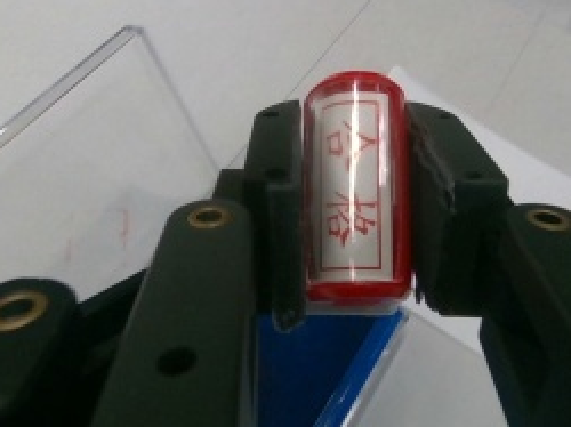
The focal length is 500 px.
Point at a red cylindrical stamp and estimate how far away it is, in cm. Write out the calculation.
Pixel: (355, 142)
Edges: (357, 71), (357, 309)
Size in the image = 309 - 71 = 238 px
Actual size ~ 5.0 cm
Depth = focal length * actual size / size in the image = 500 * 5.0 / 238 = 10.5 cm
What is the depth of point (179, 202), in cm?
22.2
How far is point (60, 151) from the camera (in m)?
0.226
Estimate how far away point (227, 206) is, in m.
0.082
